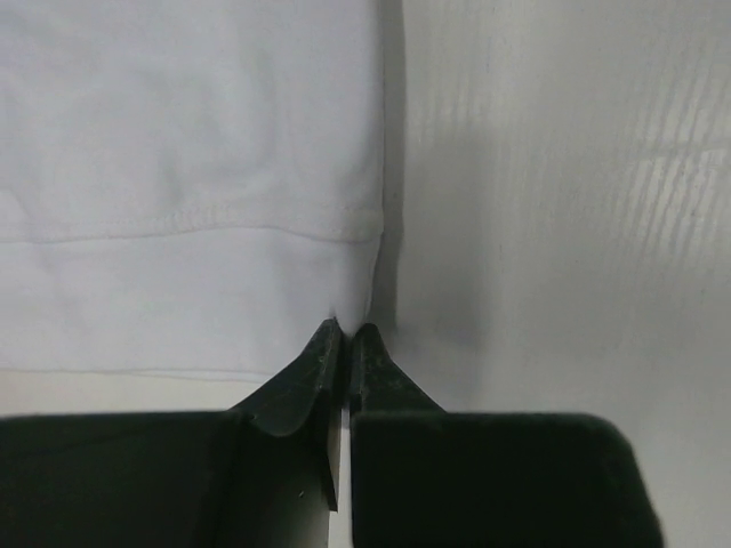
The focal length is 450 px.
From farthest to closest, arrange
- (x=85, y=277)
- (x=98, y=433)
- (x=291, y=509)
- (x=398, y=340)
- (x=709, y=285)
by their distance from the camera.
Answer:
(x=85, y=277), (x=398, y=340), (x=709, y=285), (x=291, y=509), (x=98, y=433)

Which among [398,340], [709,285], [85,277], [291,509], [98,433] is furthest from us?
[85,277]

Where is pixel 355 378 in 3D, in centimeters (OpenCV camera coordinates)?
(-0.3, 2.1, 9.5)

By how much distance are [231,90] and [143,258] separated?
0.255ft

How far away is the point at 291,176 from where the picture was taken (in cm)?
14.0

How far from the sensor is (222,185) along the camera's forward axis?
5.94 inches

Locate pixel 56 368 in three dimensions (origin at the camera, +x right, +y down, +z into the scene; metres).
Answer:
(-0.157, 0.044, 0.222)

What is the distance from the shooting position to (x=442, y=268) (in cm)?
13.8

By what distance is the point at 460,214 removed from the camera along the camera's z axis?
0.425 ft

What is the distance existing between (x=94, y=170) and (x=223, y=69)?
7.1 centimetres

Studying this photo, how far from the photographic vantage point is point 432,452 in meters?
0.032

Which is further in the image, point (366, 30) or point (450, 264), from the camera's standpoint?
point (450, 264)

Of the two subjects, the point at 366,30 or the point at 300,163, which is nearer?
the point at 366,30

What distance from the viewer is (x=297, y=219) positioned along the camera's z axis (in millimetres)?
144

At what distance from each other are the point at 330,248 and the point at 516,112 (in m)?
0.066

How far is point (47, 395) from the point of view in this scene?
239 millimetres

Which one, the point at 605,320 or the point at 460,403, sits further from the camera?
the point at 460,403

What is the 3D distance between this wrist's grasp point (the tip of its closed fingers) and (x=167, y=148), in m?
0.088

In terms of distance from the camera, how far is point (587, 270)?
0.407 ft

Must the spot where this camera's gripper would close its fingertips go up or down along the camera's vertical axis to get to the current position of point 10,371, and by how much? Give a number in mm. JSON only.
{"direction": "down", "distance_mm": 33}

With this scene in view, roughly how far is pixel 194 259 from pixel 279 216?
0.043m

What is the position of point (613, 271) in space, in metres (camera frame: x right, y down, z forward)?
(0.067, -0.003, 0.122)

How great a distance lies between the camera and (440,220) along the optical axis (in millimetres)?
132

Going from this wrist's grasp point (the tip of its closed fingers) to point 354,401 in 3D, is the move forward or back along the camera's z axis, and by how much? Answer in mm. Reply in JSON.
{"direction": "back", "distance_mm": 65}

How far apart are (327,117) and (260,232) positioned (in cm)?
4.6

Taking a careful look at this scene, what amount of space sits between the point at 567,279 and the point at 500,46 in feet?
0.212

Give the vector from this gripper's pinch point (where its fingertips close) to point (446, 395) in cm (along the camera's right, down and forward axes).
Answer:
(3.3, 2.4, 0.7)
